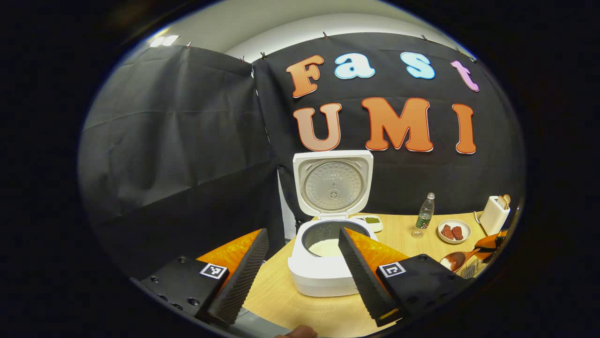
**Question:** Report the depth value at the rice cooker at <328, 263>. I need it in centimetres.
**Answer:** 26.7 cm, roughly.

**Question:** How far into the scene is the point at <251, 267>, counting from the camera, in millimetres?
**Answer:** Its depth is about 89 mm.

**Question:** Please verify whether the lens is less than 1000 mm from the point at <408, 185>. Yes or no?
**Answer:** yes

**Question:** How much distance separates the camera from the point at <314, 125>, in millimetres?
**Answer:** I'd say 879 mm.

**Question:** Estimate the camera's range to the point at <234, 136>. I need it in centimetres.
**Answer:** I'd say 80.0 cm.

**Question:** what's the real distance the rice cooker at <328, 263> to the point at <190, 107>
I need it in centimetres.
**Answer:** Best guess: 90.1 cm.

